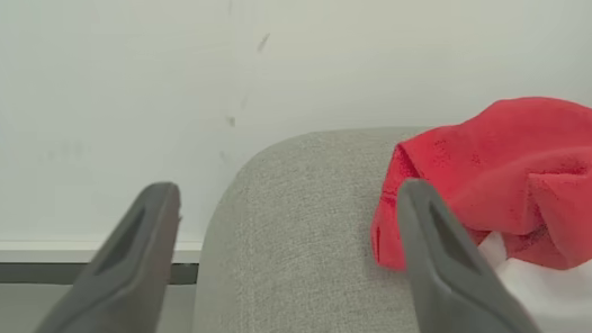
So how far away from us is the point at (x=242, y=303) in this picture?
0.320 m.

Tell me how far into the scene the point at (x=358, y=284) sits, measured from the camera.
0.298 m.

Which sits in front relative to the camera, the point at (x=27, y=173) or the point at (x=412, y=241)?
The point at (x=412, y=241).

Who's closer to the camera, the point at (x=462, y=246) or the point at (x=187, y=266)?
The point at (x=462, y=246).

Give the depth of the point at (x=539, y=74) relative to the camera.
0.569 m.

